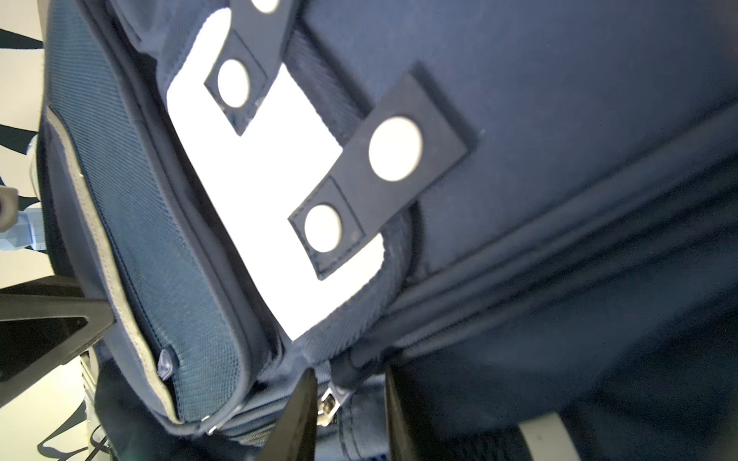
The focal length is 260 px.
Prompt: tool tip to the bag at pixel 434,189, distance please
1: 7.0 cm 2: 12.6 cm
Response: 1

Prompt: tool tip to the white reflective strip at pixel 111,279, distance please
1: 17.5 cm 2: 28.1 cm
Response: 1

